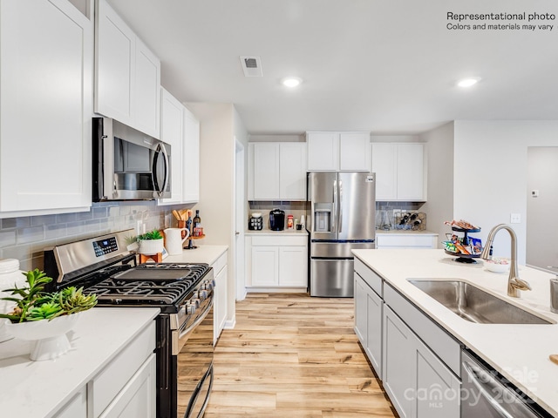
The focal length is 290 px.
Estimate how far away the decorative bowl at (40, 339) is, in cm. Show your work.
Opposite edges: (7, 321), (82, 314)
Physical size ≈ 23.1 cm
Apparent size = √((82 − 7)² + (321 − 314)²) = 75 px
Depth = focal length × physical size ÷ apparent size = 290 × 23.1 ÷ 75 = 89.3 cm
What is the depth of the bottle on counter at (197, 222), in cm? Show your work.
Opposite edges: (198, 209), (198, 237)
Physical size ≈ 29.2 cm
Apparent size = 237 − 209 = 28 px
Depth = focal length × physical size ÷ apparent size = 290 × 29.2 ÷ 28 = 302.4 cm
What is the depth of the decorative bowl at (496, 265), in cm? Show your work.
Opposite edges: (483, 265), (509, 265)
Physical size ≈ 17.4 cm
Apparent size = 509 − 483 = 26 px
Depth = focal length × physical size ÷ apparent size = 290 × 17.4 ÷ 26 = 194.1 cm
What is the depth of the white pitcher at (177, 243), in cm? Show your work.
Opposite edges: (176, 227), (176, 255)
Physical size ≈ 24.3 cm
Apparent size = 255 − 227 = 28 px
Depth = focal length × physical size ÷ apparent size = 290 × 24.3 ÷ 28 = 251.7 cm
